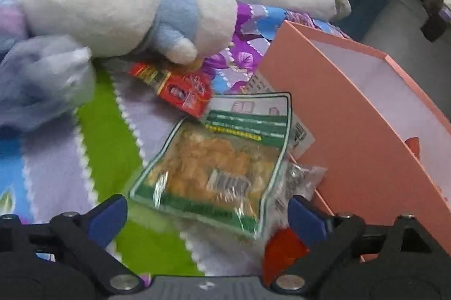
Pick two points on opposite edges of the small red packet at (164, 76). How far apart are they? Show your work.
Real span ~ 7.8 cm
Endpoints: (138, 63), (210, 101)
Apparent span = sqrt((210 - 138)**2 + (101 - 63)**2) = 81 px
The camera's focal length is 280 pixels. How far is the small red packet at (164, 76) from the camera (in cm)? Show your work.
Depth = focal length * real span / apparent span = 280 * 7.8 / 81 = 27.0 cm
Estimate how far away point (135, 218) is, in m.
0.19
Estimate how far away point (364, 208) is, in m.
0.20
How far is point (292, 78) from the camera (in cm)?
24.1
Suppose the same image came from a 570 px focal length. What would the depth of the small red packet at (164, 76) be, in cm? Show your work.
Depth = focal length * real span / apparent span = 570 * 7.8 / 81 = 54.9 cm
